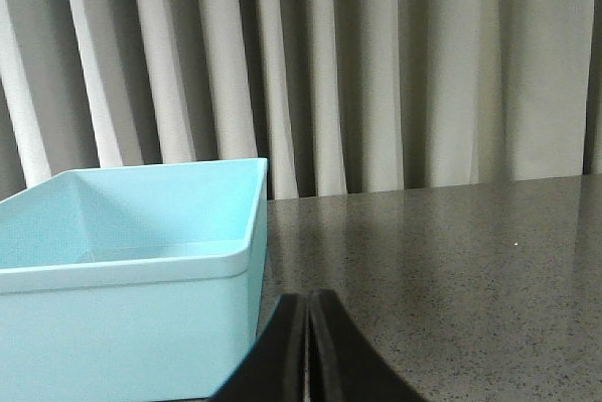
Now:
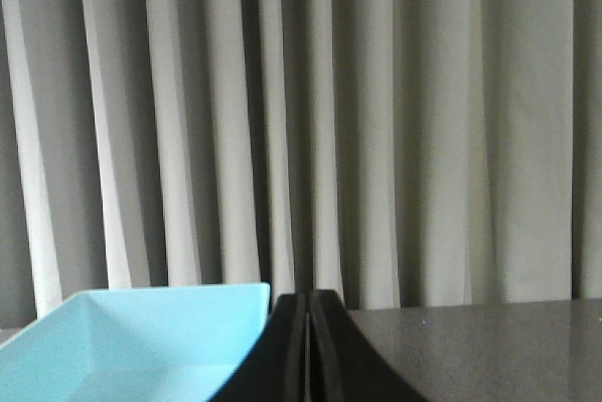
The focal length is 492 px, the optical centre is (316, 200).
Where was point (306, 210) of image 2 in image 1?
[304, 89]
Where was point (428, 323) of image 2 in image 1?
[433, 200]
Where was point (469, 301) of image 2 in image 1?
[476, 181]
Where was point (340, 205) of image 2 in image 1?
[340, 82]
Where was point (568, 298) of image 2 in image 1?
[579, 173]
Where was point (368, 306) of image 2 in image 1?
[372, 189]
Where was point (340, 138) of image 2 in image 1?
[339, 5]
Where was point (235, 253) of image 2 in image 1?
[231, 137]
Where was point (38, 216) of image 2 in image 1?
[21, 101]
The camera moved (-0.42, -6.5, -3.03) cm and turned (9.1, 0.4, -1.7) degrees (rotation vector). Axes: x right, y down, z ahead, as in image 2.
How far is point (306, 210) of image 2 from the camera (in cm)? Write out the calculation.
Match in image 1: (304, 89)
Lens distortion: small
Corrected for the turn = (304, 89) rotated by (-9.1, -0.4, 1.7) degrees = (303, 169)
Disparity in y = 169 - 210 = -41 px
Pixels from centre = 169 - 200 = -31 px
Depth = (focal length * move down - pixels from centre * move ahead) / disparity = (492 * (-6.5) - (-31) * (-3.03)) / (-41) = (-3198 - 93.93) / (-41) = -3291.93 / (-41) = 80.3 cm
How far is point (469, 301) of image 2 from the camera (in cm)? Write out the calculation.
Match in image 1: (476, 181)
Lens distortion: small
Corrected for the turn = (476, 181) rotated by (-9.1, -0.4, 1.7) degrees = (473, 264)
Disparity in y = 264 - 301 = -37 px
Pixels from centre = 264 - 200 = 64 px
Depth = (focal length * move down - pixels from centre * move ahead) / disparity = (492 * (-6.5) - 64 * (-3.03)) / (-37) = (-3198 - (-193.92)) / (-37) = -3004.08 / (-37) = 81.2 cm
